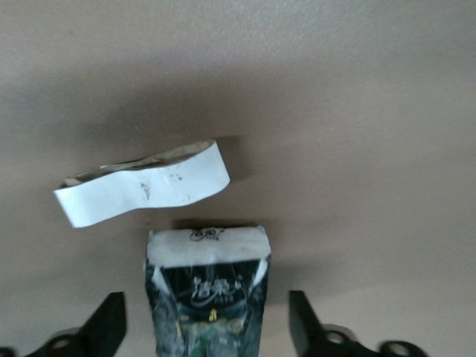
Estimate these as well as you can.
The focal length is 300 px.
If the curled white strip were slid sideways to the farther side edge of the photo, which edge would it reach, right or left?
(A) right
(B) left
A
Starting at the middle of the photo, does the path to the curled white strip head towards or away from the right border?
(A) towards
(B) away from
B
